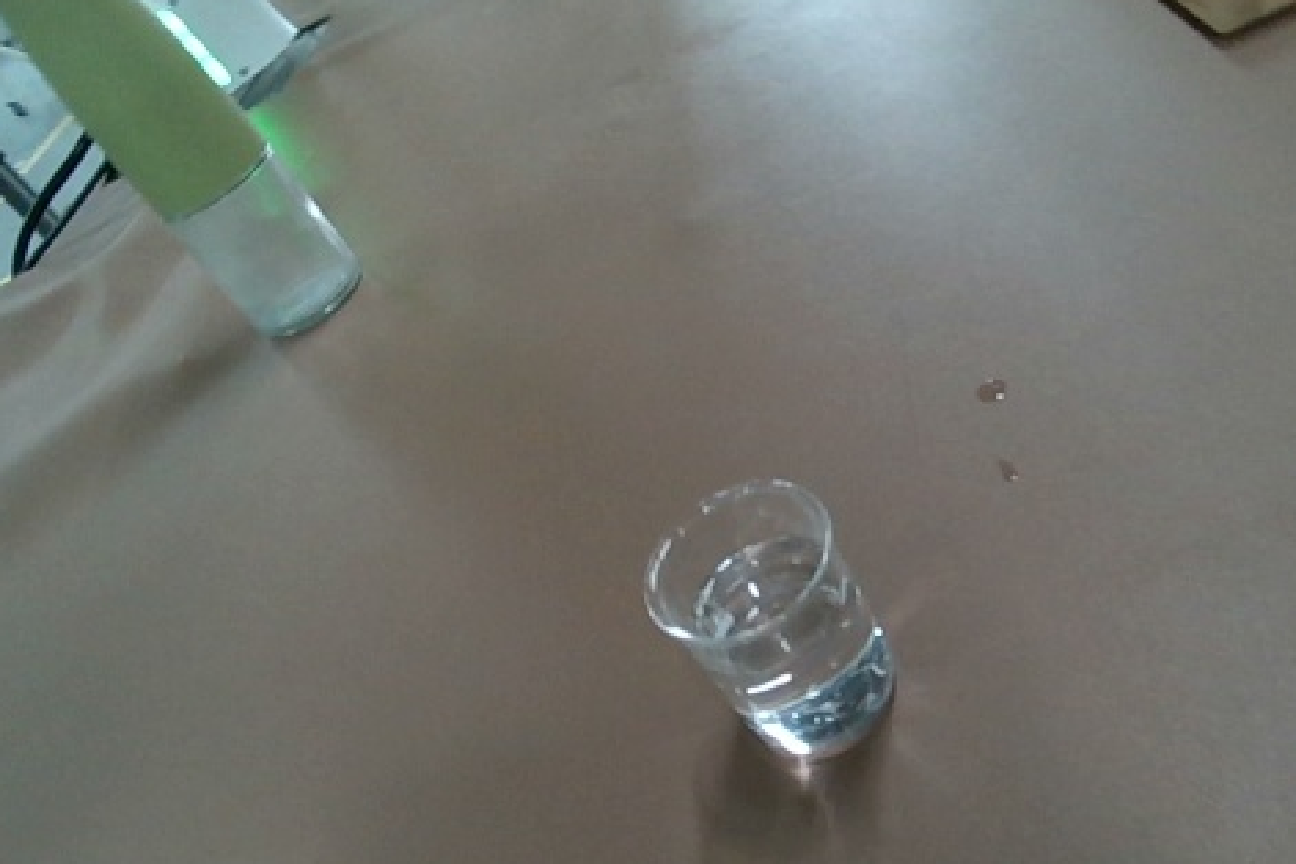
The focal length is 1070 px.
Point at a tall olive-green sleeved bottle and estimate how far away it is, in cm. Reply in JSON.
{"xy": [138, 86], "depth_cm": 51.3}
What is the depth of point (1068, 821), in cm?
24.1
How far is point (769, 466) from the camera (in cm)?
36.2
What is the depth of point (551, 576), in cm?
37.3
